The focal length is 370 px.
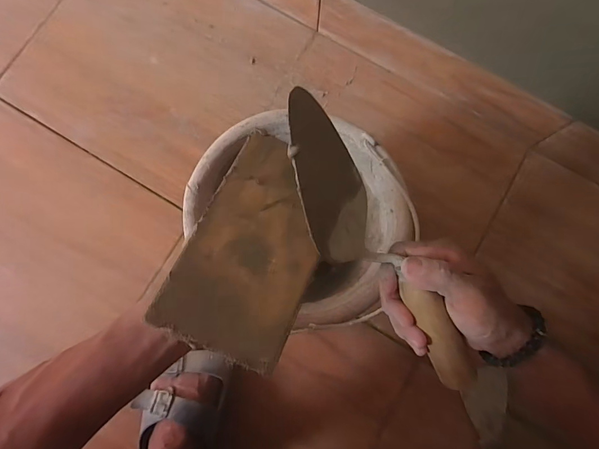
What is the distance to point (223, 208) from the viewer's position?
0.26 meters

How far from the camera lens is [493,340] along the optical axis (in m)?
0.28

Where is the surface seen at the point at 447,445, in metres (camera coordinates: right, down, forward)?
(0.203, 0.304, 0.511)

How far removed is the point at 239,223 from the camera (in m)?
0.26

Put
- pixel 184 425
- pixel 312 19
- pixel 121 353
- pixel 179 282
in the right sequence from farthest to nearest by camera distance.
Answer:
pixel 312 19
pixel 184 425
pixel 121 353
pixel 179 282

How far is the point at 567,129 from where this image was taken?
51.3 centimetres

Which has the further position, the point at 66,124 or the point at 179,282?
the point at 66,124

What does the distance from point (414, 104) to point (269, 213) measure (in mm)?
433

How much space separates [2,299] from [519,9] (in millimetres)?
785

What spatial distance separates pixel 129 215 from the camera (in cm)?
56.4

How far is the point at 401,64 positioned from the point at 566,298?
425 millimetres

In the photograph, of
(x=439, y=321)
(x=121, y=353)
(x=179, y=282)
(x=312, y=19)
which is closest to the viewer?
(x=179, y=282)

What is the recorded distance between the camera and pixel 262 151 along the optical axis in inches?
11.56

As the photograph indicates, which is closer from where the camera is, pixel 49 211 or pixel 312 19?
pixel 49 211

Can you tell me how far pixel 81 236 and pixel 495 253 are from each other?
628 mm

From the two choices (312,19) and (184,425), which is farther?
(312,19)

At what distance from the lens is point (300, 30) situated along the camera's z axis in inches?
24.37

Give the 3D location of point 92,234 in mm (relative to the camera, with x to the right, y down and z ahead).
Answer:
(-314, 16, 562)

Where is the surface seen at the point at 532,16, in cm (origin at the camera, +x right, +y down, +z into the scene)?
(27.7, -24.8, 44.2)

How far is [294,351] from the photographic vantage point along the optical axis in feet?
1.78

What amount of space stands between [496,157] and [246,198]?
18.63 inches

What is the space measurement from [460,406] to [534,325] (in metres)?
0.30

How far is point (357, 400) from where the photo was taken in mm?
533
